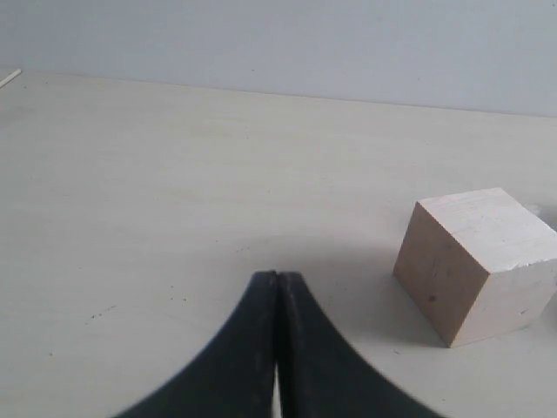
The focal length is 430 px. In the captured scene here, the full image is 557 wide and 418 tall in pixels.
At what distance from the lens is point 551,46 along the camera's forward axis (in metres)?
0.61

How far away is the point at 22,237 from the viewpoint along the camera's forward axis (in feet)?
1.20

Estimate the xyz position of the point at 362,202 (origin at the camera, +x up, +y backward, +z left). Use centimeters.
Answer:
(-1.4, -45.2, -9.0)

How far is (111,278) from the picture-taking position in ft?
1.11

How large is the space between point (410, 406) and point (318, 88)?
0.63m

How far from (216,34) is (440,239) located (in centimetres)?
44.6

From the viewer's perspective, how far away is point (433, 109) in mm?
668

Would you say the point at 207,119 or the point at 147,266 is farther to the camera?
the point at 207,119

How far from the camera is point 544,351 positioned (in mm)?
318

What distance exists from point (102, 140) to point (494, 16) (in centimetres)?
53.8

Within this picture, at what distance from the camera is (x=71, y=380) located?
268 millimetres

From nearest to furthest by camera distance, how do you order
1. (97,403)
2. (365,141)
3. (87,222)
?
(97,403) < (87,222) < (365,141)

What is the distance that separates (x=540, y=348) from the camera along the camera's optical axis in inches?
12.61

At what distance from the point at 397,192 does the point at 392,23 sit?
0.27 m

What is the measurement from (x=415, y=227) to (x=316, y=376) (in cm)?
28.2

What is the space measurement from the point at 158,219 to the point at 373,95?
16.08 inches

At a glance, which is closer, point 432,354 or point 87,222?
point 432,354

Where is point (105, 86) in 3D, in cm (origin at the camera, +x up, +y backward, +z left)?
(15.0, -62.8, 24.9)

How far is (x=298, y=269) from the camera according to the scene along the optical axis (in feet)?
1.19

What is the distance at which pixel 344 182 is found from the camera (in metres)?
0.48

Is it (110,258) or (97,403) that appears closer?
(97,403)

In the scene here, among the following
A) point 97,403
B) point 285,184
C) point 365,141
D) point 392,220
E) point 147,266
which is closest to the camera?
point 97,403

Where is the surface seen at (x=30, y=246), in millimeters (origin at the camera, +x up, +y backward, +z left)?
(-47, -357, 203)
